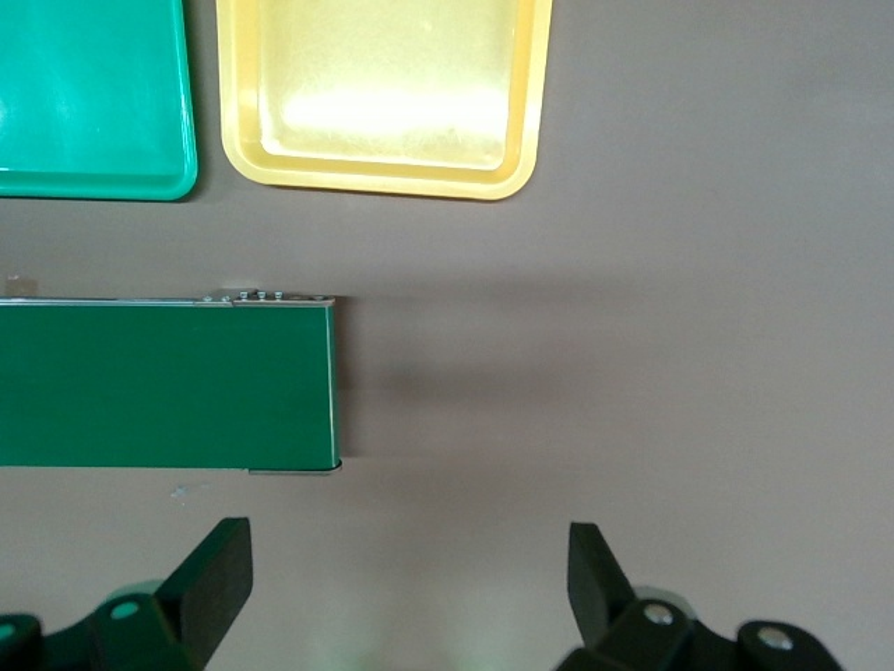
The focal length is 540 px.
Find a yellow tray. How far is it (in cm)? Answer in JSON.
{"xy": [396, 97], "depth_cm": 46.7}
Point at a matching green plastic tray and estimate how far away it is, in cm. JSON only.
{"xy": [94, 70], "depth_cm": 45.9}
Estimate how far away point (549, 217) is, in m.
0.49
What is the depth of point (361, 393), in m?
0.54
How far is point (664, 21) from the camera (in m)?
0.45
